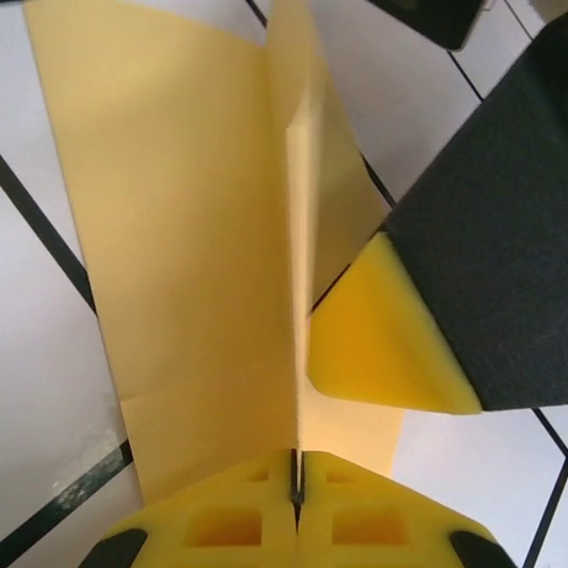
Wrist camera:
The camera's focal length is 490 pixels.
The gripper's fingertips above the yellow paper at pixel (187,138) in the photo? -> No
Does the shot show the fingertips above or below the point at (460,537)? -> Above
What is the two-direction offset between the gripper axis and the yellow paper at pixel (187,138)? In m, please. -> Left: 0.03 m; up: 0.05 m
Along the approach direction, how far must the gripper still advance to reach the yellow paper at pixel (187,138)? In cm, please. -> 6 cm
